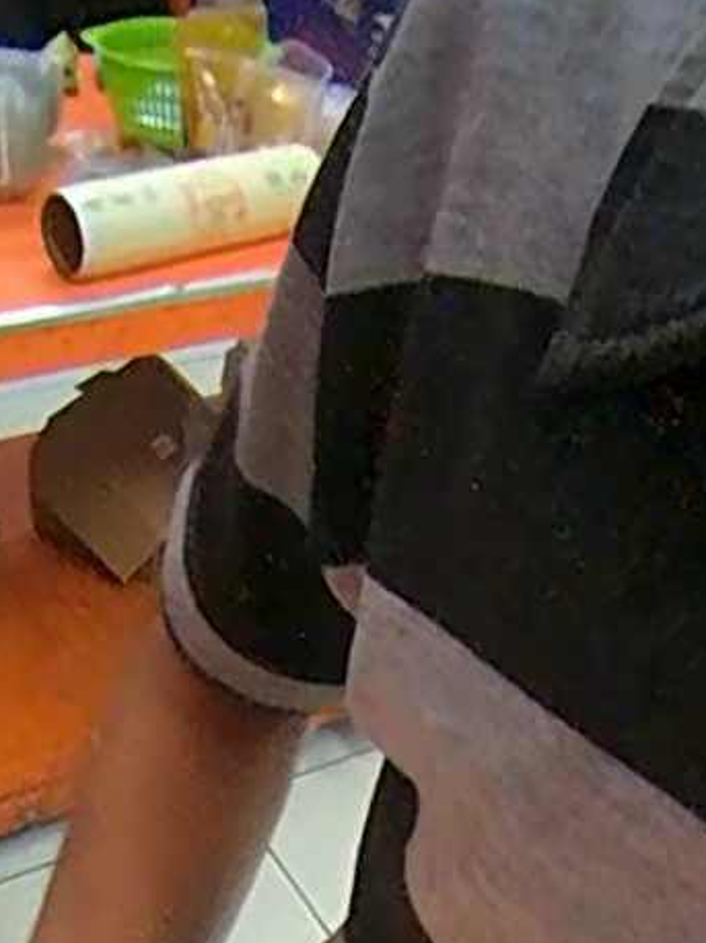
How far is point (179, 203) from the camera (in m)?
1.31
